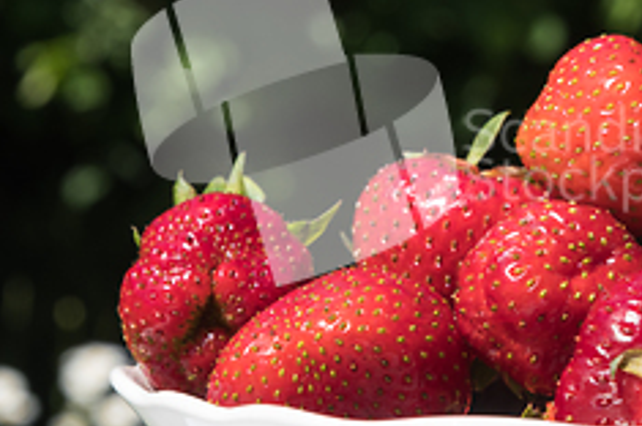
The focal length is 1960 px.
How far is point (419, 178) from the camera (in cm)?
41.3
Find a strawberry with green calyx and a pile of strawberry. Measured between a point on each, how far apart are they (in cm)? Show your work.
Strawberry with green calyx: pixel (351, 350), depth ≈ 36.9 cm
Pile of strawberry: pixel (577, 274), depth ≈ 38.2 cm
Offset across the image ≈ 4.6 cm
Depth offset = 38.2 - 36.9 = 1.3 cm
Total distance = sqrt(offset across the image^2 + depth offset^2) = sqrt(4.6^2 + 1.3^2) = 4.8 cm
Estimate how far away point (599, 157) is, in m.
0.405
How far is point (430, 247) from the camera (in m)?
0.407
